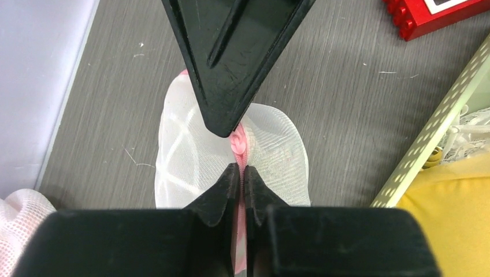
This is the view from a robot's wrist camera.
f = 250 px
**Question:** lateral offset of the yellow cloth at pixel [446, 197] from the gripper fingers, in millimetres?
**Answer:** For the yellow cloth at pixel [446, 197]: 173 millimetres right.

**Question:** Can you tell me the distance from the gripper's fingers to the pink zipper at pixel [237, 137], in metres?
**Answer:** 0.024 metres in a straight line.

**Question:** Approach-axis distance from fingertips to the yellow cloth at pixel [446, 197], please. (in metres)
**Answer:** Roughly 0.015 metres ahead of the tips.

